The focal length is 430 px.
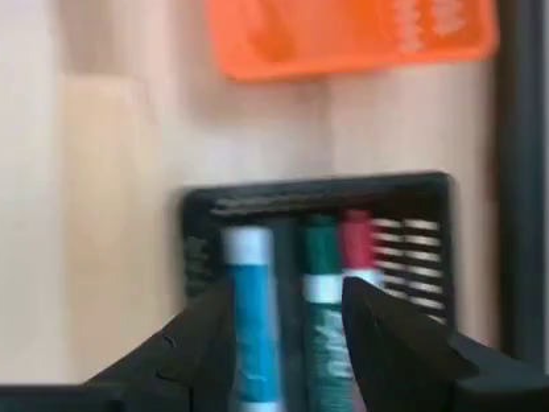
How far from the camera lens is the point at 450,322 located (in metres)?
0.18

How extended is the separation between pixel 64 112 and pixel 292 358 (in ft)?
0.53

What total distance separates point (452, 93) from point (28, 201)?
0.734ft

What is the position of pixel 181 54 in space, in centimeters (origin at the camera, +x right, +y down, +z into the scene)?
(-4.5, -7.3, 20.6)

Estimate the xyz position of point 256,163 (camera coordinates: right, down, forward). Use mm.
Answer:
(-9, -21, 215)

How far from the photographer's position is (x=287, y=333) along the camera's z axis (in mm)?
212

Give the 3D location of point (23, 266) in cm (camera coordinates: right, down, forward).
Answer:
(-11.5, 2.7, 18.8)

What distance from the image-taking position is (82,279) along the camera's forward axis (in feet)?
0.64

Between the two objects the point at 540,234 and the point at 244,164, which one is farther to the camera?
the point at 540,234

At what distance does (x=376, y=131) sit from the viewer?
0.23 m

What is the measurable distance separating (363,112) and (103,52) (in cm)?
13.2

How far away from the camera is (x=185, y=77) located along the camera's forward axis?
0.21m

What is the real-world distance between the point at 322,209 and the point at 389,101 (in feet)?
0.26

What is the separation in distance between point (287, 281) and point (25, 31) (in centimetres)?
16.9

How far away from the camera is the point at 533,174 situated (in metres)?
0.23

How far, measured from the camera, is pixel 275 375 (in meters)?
0.20

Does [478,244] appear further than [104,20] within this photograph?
Yes

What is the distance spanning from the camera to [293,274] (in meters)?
0.21

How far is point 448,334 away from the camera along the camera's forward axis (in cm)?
7.5

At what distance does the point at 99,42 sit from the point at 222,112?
2.57 inches
